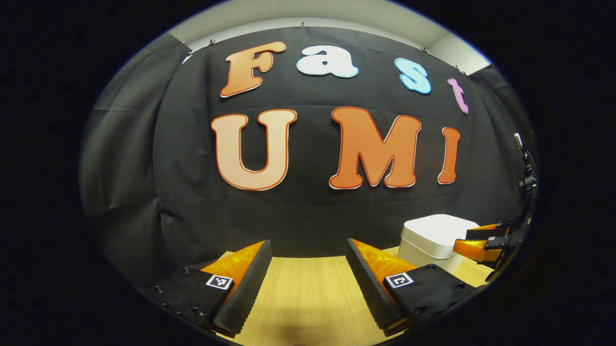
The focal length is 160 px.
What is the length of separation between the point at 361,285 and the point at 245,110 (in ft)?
1.88

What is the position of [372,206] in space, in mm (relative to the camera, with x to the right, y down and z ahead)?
(233, 128, 517)

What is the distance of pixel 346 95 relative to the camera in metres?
0.46

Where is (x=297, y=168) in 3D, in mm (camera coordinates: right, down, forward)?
(-36, -27, 491)

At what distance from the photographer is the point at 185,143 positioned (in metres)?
0.41

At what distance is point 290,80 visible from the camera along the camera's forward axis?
44.2 centimetres

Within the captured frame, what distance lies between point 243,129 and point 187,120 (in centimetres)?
23.6

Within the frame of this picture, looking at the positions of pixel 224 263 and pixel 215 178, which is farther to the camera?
pixel 215 178

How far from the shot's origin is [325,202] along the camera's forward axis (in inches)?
20.05

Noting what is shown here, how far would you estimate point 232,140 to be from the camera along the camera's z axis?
467 millimetres

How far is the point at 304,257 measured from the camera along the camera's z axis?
561 mm

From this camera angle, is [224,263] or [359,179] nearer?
[224,263]

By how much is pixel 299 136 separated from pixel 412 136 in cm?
43.6

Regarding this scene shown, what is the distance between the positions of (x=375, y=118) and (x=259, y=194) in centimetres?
50.3

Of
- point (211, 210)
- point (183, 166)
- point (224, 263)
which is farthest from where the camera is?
point (211, 210)

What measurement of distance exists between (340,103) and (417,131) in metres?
0.34

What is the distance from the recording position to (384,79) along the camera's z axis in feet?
1.46

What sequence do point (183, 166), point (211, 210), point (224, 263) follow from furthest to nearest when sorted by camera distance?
point (211, 210), point (183, 166), point (224, 263)

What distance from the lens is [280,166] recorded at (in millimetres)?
485

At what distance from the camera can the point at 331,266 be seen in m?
0.52

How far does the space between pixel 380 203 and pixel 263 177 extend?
1.403 feet

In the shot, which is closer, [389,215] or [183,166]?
[183,166]

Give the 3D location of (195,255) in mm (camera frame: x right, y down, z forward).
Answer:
(-502, 404, 453)
